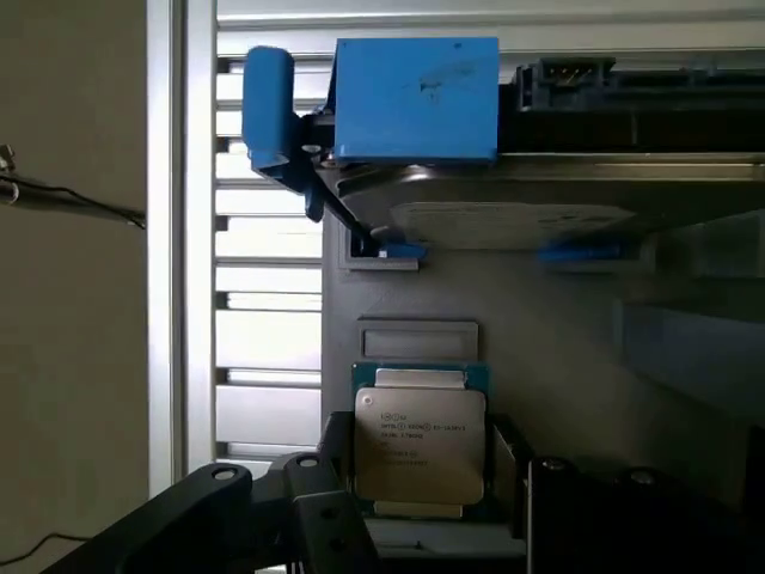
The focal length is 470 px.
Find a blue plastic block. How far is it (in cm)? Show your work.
Location: (418, 98)
Edges: (336, 100), (497, 100)
Size in pixels = 497 − 336 = 161 px
Real size ≈ 2.5 cm
Distance = focal length × real size ÷ size in pixels = 470 × 2.5 ÷ 161 = 7.3 cm
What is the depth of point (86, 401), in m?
1.113
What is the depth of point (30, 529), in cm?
115.1
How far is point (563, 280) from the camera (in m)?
0.221
